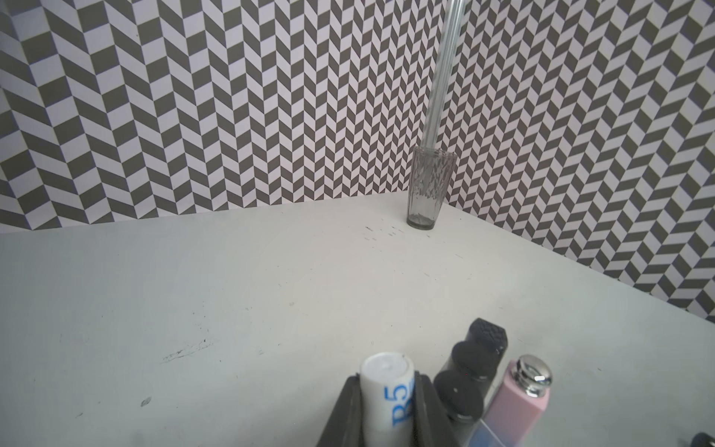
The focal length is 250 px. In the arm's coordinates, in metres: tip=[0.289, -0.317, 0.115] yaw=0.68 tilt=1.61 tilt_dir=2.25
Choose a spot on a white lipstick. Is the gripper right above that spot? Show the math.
White lipstick: at (387, 391)
Where the gripper would land: (380, 381)
Gap right in the image ≈ 0.000 m
Gap up in the image ≈ -0.011 m
Image right, in the arm's axes = (cos(yaw), sin(yaw)) = (cos(0.68), sin(0.68)) = (0.778, 0.629)
Image up, in the arm's axes = (-sin(yaw), cos(yaw)) = (-0.629, 0.778)
Move = gap right × image right + gap up × image up = 0.000 × (0.778, 0.629) + (-0.011) × (-0.629, 0.778) = (0.007, -0.009) m
Goal = tip + move = (0.289, -0.317) + (0.007, -0.009) = (0.296, -0.326) m
Distance to move = √(0.007² + (-0.009)²) = 0.011 m
Lined up (within 0.02 m)? 0.011 < 0.02, so yes
